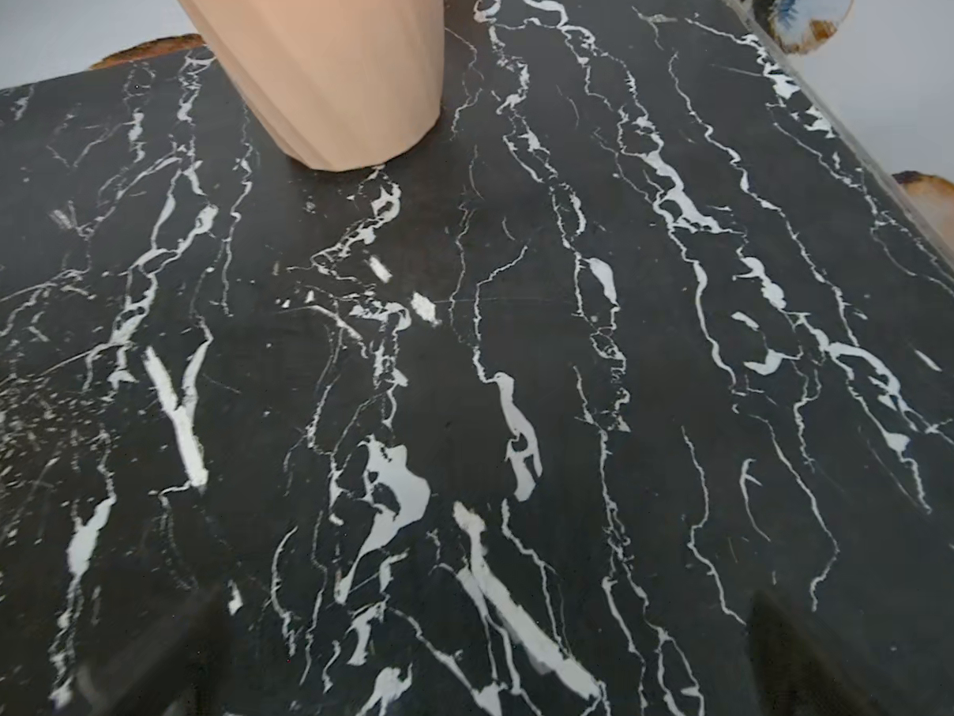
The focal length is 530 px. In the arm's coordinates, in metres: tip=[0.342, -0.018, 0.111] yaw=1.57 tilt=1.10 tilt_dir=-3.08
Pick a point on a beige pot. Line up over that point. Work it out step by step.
Beige pot: pixel (316, 9)
Where the gripper would land: (527, 665)
Gap right in the image ≈ -0.077 m
Gap up in the image ≈ 0.212 m
Image right, in the arm's axes = (cos(yaw), sin(yaw)) = (cos(1.57), sin(1.57)) = (0.001, 1.000)
Image up, in the arm's axes = (-sin(yaw), cos(yaw)) = (-1.000, 0.001)
Move = gap right * image right + gap up * image up = -0.077 * (0.001, 1.000) + 0.212 * (-1.000, 0.001) = (-0.212, -0.077) m
Target = tip + move = (0.342, -0.018) + (-0.212, -0.077) = (0.130, -0.095) m
Distance to move = sqrt((-0.212)^2 + (-0.077)^2) = 0.226 m
Lined up before the move (within 0.02 m)? 0.226 >= 0.02, so no
